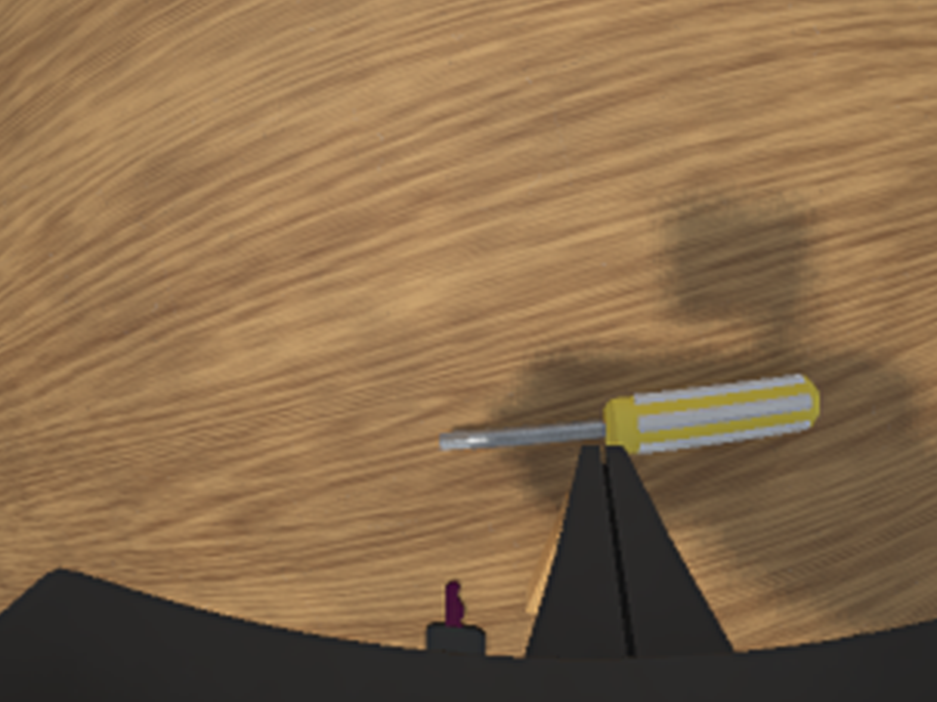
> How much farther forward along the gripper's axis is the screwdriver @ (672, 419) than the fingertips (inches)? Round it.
Close to 2 in.
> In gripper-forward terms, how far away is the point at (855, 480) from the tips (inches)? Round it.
I'd say 3 in.
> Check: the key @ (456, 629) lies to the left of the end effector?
Yes
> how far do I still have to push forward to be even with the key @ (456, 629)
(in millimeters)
Still 66 mm.
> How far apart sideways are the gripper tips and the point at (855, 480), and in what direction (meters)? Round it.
Best guess: 0.11 m right.
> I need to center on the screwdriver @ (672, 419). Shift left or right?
Right for the screwdriver @ (672, 419).
